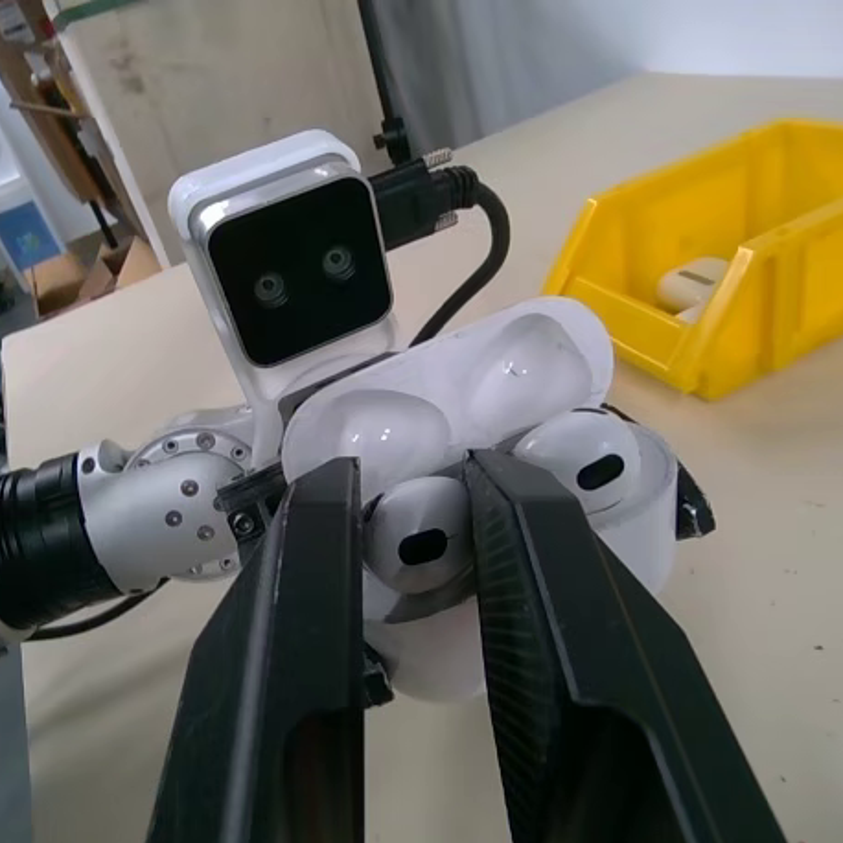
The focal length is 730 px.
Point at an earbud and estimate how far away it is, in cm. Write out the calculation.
Pixel: (588, 446)
Edge pixels: (547, 422), (632, 487)
Apparent size = sqrt((632 - 547)**2 + (487 - 422)**2) = 107 px
Physical size ~ 1.6 cm
Distance from the camera = focal length * physical size / apparent size = 730 * 1.6 / 107 = 10.9 cm
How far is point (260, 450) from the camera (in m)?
0.208
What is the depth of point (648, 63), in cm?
87.6
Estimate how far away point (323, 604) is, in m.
0.066
